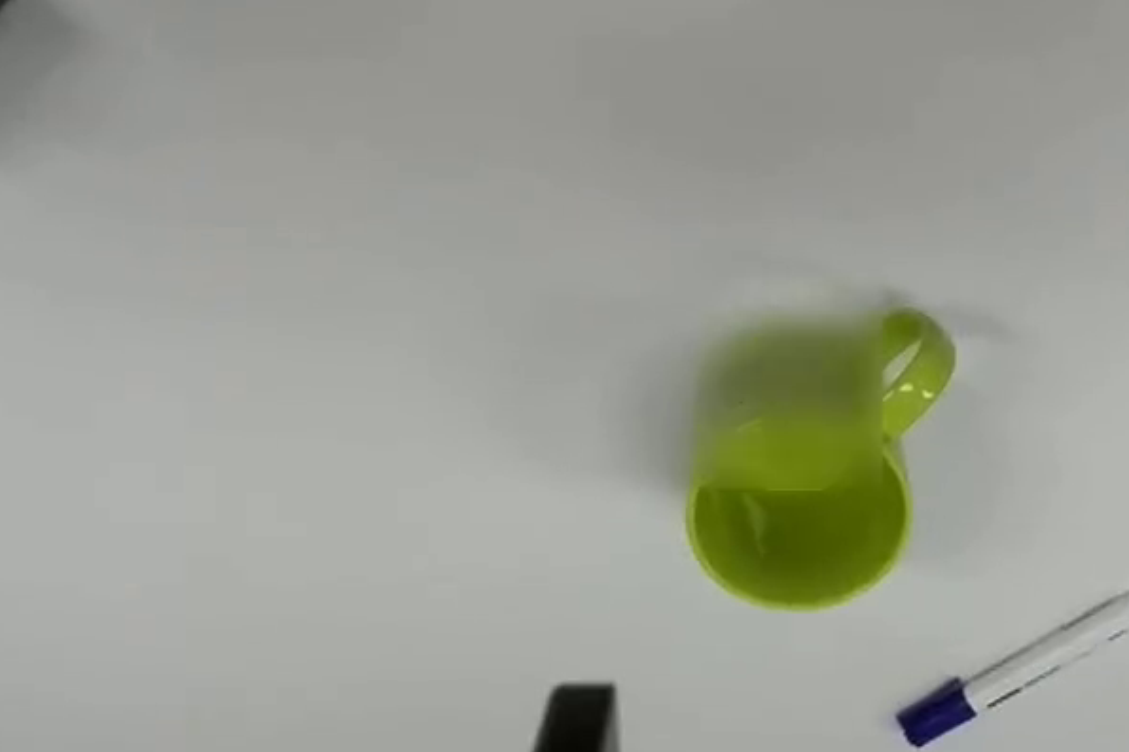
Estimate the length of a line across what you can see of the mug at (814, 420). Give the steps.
Physical size ≈ 12.7 cm
Opposite edges: (763, 606), (843, 317)
Apparent size = √((843 − 763)² + (606 − 317)²) = 300 px
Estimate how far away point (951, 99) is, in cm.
53.3
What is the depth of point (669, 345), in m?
0.59
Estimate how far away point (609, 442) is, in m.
0.62
